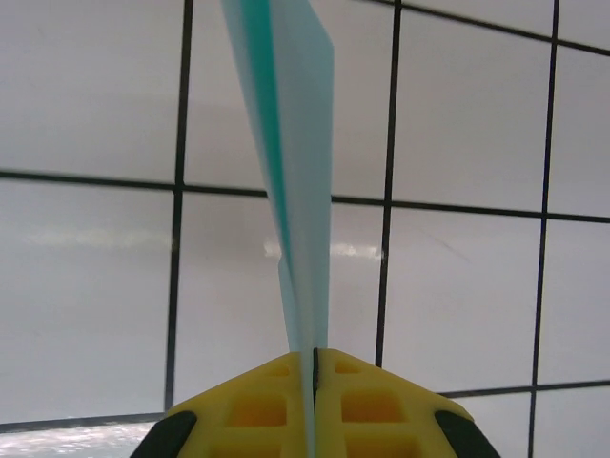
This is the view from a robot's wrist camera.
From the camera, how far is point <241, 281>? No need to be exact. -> 17 cm
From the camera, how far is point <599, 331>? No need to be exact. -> 23 cm
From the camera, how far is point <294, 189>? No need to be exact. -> 18 cm
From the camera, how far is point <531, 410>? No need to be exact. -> 22 cm
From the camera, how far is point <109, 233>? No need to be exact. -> 16 cm
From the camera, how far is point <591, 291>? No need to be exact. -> 23 cm
